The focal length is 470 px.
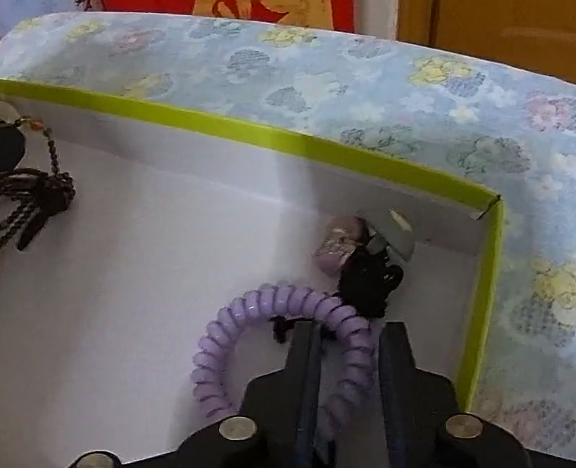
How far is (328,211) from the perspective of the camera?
0.546ft

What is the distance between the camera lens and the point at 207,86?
231 millimetres

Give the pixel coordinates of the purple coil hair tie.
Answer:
(265, 311)

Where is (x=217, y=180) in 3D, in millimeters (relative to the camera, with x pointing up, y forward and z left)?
(21, 182, 28)

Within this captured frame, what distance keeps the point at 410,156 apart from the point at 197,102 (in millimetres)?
107

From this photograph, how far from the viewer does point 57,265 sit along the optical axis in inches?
6.74

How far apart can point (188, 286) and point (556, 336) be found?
0.414ft

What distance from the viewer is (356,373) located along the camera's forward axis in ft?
0.40

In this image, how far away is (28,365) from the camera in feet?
0.48

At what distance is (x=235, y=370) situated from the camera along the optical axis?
138mm

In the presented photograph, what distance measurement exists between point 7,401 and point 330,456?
115 mm

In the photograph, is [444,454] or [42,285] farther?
[42,285]

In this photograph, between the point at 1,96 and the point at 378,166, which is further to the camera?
the point at 1,96

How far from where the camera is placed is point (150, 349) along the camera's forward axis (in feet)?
0.48

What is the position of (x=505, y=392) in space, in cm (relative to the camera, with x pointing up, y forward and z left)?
(-4.9, 12.5, -6.5)

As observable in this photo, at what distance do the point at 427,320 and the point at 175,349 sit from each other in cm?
8.1

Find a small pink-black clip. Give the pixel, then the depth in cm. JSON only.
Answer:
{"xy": [364, 251], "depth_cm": 14.0}

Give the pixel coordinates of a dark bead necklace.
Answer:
(26,197)

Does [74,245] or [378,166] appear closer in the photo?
[378,166]

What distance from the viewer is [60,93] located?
194 millimetres
